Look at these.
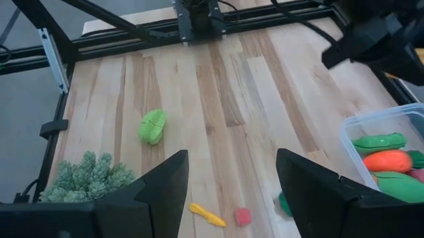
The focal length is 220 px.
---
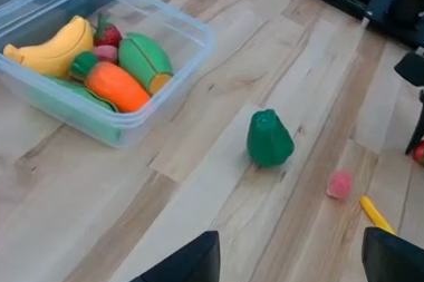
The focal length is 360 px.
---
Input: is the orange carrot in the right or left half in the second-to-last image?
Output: right
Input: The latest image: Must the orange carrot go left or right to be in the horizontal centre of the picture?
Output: right
